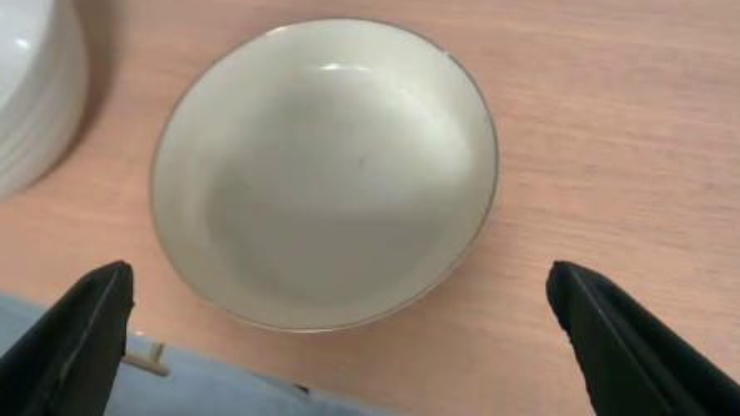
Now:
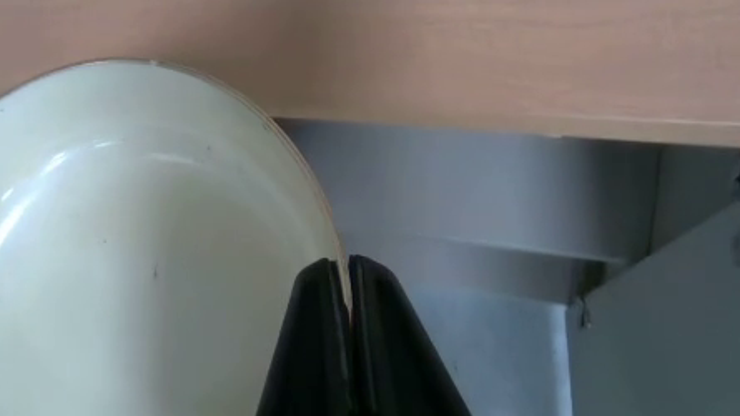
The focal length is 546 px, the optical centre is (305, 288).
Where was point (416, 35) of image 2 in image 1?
[484, 343]
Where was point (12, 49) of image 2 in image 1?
[45, 258]
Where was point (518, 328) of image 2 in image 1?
out of view
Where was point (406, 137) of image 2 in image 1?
hidden
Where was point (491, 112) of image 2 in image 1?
out of view
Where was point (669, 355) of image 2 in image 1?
out of view
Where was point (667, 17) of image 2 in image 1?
out of view
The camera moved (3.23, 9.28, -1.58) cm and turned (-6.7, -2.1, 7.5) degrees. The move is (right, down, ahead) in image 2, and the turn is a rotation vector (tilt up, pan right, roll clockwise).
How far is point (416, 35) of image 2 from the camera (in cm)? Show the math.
In image 1: (484, 343)
Lens distortion: small
With the camera's turn undone = (484, 343) rotated by (6.7, 2.1, -7.5) degrees = (507, 254)
Parallax in y = 254 - 35 = 219 px
Pixels from centre = 254 - 288 = -34 px
Depth = (focal length * move down - pixels from centre * move ahead) / parallax = (546 * 9.28 - (-34) * (-1.58)) / 219 = (5066.88 - 53.72) / 219 = 5013.16 / 219 = 22.9 cm
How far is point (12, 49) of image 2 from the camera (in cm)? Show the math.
In image 1: (45, 258)
Lens distortion: small
With the camera's turn undone = (45, 258) rotated by (6.7, 2.1, -7.5) degrees = (61, 227)
Parallax in y = 227 - 49 = 178 px
Pixels from centre = 227 - 288 = -61 px
Depth = (focal length * move down - pixels from centre * move ahead) / parallax = (546 * 9.28 - (-61) * (-1.58)) / 178 = (5066.88 - 96.38) / 178 = 4970.5 / 178 = 27.9 cm
